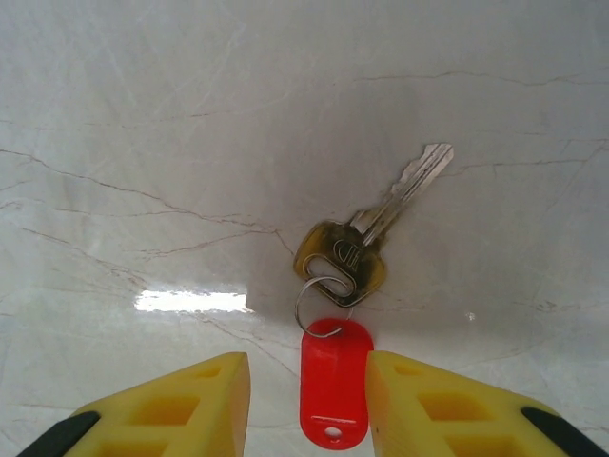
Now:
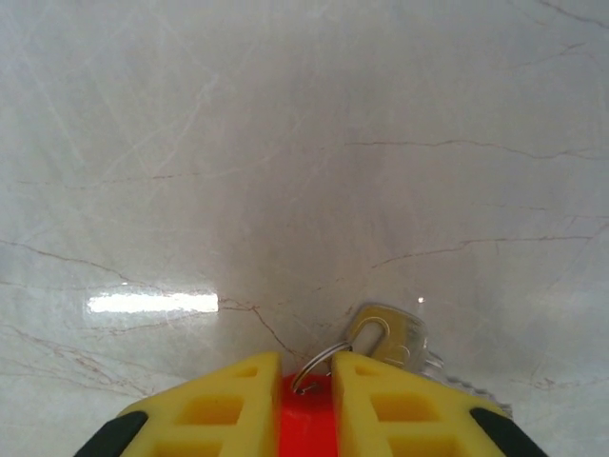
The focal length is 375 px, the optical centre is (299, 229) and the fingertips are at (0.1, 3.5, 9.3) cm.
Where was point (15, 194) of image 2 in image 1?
[83, 134]
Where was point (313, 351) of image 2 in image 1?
[327, 272]
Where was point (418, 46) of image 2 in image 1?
out of view
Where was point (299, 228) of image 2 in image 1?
[314, 157]
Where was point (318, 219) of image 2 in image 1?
[331, 148]
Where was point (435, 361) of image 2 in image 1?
[440, 285]
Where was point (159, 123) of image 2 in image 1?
[197, 68]
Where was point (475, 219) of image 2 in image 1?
[473, 145]
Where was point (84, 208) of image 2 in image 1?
[136, 144]
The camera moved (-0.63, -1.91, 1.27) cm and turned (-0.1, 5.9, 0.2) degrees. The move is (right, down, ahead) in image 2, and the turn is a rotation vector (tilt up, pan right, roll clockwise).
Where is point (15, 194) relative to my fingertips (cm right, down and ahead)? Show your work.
In image 1: (83, 134)
Lens distortion: small
With the camera's turn undone = (83, 134) rotated by (0.1, -5.9, -0.2) degrees = (28, 128)
Disparity in y = 128 - 194 = -66 px
Pixels from centre = 128 - 229 = -101 px
Depth = (focal length * move down - pixels from centre * move ahead) / disparity = (375 * (-1.91) - (-101) * 1.27) / (-66) = (-716.25 - (-128.27)) / (-66) = -587.98 / (-66) = 8.9 cm
Right of the camera = (x - centre x) * depth / focal length = (15 - 299) * 8.9 / 375 = -6.7 cm
Down from the camera = (y - centre y) * depth / focal length = (194 - 229) * 8.9 / 375 = -0.8 cm
Offset = (right, down, depth) - fingertips = (-6.7, -0.8, 8.9) - (0.1, 3.5, 9.3) = (-6.8, -4.3, -0.4) cm
Between the fingers? no
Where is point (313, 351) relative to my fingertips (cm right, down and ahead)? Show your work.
In image 1: (327, 272)
Lens distortion: small
With the camera's turn undone = (327, 272) rotated by (0.1, -5.9, -0.2) degrees = (288, 271)
Disparity in y = 271 - 351 = -80 px
Pixels from centre = 271 - 229 = 42 px
Depth = (focal length * move down - pixels from centre * move ahead) / disparity = (375 * (-1.91) - 42 * 1.27) / (-80) = (-716.25 - 53.34) / (-80) = -769.59 / (-80) = 9.6 cm
Right of the camera = (x - centre x) * depth / focal length = (313 - 299) * 9.6 / 375 = 0.4 cm
Down from the camera = (y - centre y) * depth / focal length = (351 - 229) * 9.6 / 375 = 3.1 cm
Offset = (right, down, depth) - fingertips = (0.4, 3.1, 9.6) - (0.1, 3.5, 9.3) = (0.3, -0.4, 0.3) cm
Between the fingers? yes
